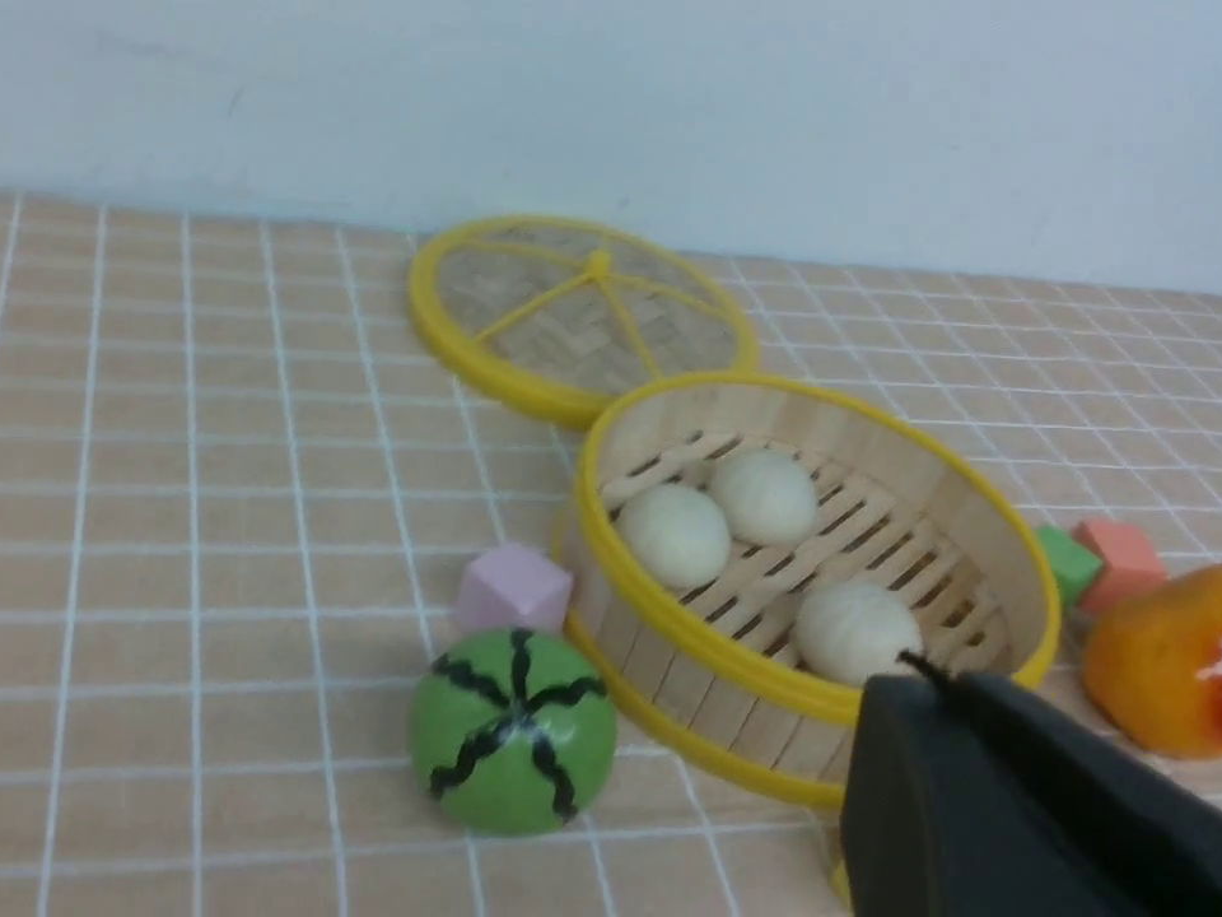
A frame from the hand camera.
> To be at the basket located at column 924, row 533, must the watermelon ball go farther from the camera or closer to it?
A. closer B. farther
B
> The basket located at column 924, row 533 is fixed in place; which horizontal direction should the watermelon ball be shifted to reach it?
A. right B. left
A
> Is the watermelon ball skinnier than 3cm?
A. Yes B. No
B
